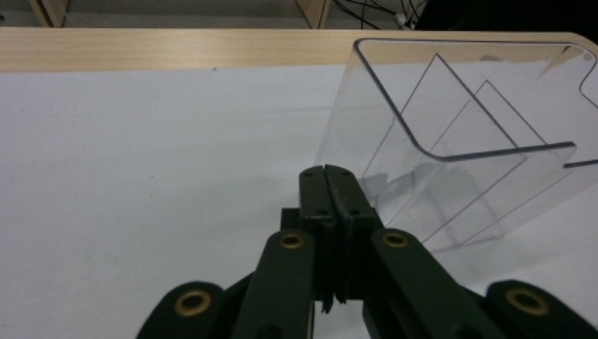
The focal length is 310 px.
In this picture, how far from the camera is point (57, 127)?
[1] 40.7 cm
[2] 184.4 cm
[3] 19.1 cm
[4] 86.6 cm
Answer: [3]
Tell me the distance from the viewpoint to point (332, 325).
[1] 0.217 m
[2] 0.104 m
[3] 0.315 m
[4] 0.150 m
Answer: [4]
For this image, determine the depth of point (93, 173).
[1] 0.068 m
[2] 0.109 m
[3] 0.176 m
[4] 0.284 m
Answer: [3]
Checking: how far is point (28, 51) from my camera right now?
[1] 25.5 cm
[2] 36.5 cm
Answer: [1]
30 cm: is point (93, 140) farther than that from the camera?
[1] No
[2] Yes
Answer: [1]
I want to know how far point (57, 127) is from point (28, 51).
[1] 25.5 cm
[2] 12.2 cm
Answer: [2]
